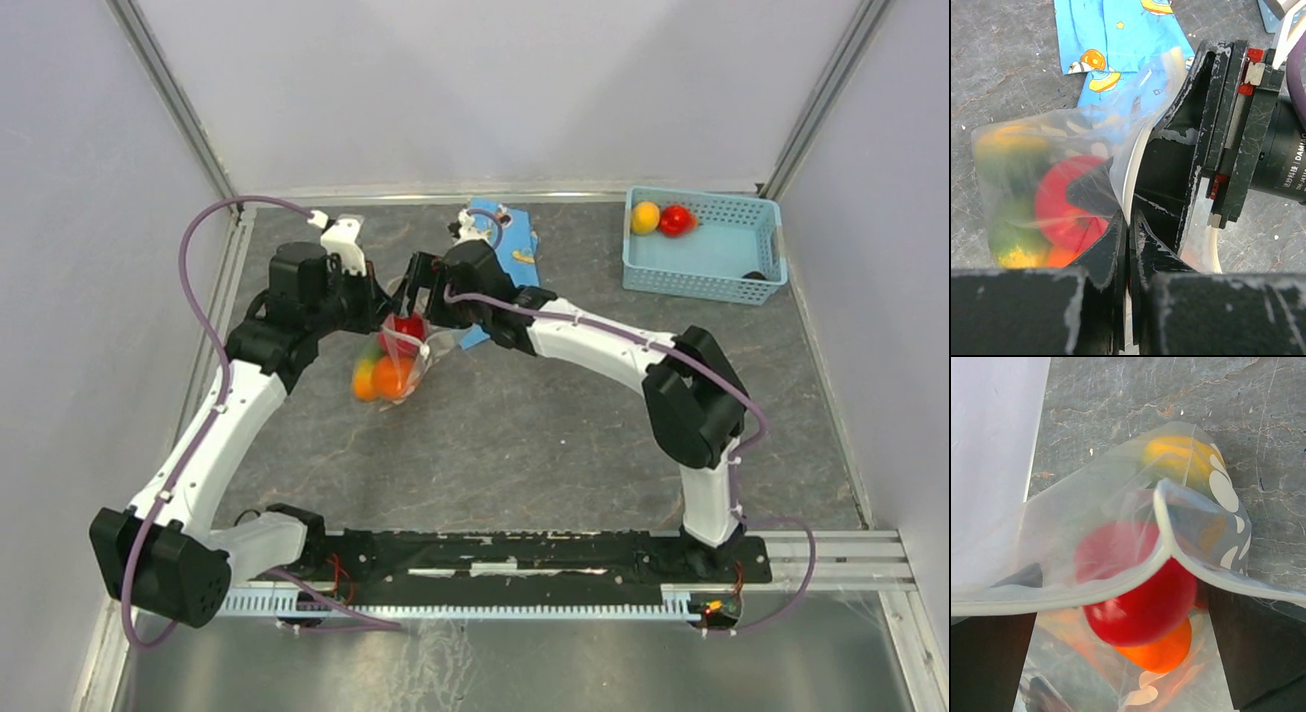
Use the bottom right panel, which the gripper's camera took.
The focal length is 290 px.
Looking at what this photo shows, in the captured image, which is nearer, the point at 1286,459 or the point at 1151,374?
the point at 1286,459

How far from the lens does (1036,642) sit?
49.3 cm

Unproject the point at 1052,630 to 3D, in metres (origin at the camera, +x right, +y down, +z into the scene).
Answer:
(-0.122, 0.154, 0.461)

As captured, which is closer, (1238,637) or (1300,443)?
(1238,637)

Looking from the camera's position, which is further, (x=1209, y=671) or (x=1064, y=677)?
(x=1064, y=677)

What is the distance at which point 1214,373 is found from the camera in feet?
0.92

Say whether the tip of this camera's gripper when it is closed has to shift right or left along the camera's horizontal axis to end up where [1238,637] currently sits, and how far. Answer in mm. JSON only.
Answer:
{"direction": "right", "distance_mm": 44}

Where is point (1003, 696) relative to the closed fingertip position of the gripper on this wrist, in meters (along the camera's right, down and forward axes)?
(-0.042, 0.041, -0.047)

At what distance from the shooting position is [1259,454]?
0.25 m

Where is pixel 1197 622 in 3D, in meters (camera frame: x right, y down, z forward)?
(0.070, 0.088, 0.291)

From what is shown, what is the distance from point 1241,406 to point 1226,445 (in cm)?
3.5

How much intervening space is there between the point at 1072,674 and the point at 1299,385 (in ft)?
1.45

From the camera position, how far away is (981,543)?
21.80 inches

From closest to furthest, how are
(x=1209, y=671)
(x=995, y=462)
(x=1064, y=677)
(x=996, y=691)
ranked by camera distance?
1. (x=996, y=691)
2. (x=1209, y=671)
3. (x=1064, y=677)
4. (x=995, y=462)

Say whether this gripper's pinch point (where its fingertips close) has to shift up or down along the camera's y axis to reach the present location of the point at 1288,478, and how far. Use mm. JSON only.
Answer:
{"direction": "up", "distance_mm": 63}

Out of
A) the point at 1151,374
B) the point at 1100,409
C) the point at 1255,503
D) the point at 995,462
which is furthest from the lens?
the point at 995,462

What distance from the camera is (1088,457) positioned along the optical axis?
1.318 feet

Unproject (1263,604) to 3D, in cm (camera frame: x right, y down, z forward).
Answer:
(4.3, 2.2, 9.2)

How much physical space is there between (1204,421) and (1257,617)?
0.793 feet

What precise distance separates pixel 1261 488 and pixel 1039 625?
1.332 feet

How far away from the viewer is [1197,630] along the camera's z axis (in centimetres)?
29.1

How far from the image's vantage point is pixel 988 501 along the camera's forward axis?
1.793ft

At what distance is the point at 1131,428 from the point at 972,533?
0.38m

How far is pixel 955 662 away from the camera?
7.4cm

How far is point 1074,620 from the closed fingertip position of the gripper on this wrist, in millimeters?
306

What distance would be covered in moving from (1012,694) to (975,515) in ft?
1.64

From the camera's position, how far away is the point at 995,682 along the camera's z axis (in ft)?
0.32
